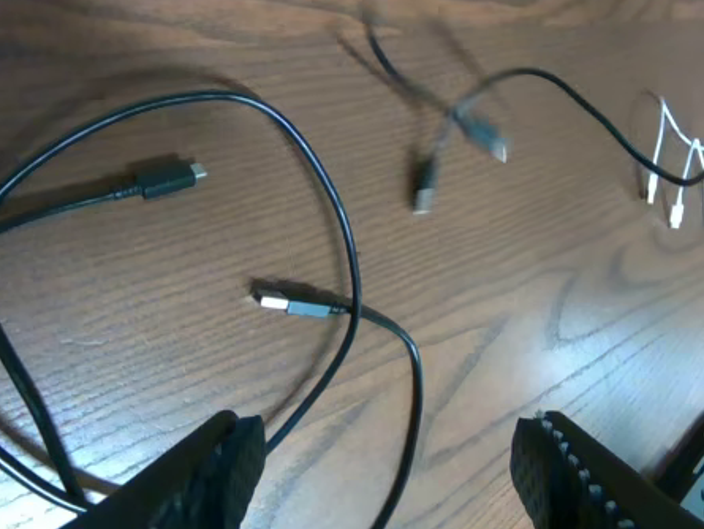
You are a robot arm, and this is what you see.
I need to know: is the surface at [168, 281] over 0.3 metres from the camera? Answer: no
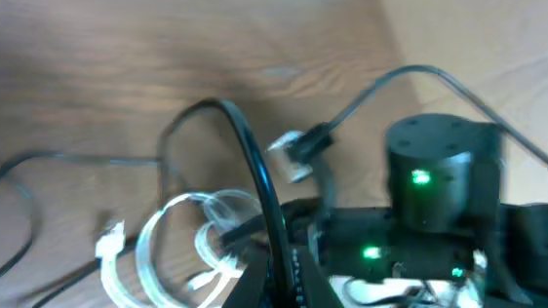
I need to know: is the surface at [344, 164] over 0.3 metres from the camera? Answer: yes
